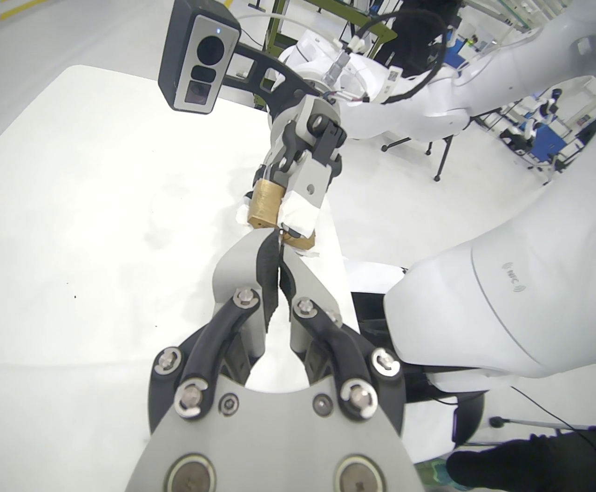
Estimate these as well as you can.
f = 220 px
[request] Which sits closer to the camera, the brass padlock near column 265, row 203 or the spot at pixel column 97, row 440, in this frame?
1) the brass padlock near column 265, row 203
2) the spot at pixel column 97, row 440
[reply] 1) the brass padlock near column 265, row 203
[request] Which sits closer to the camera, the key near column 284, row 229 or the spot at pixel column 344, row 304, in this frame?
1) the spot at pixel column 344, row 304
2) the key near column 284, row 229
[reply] 2) the key near column 284, row 229
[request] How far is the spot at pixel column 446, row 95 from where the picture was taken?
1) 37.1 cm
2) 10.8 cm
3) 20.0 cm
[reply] 1) 37.1 cm
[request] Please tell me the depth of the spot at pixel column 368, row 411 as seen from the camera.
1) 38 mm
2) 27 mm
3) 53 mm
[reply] 3) 53 mm
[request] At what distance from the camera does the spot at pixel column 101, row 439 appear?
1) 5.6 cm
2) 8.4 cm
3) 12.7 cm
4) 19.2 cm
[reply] 4) 19.2 cm
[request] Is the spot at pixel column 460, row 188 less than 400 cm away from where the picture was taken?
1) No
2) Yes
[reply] 2) Yes
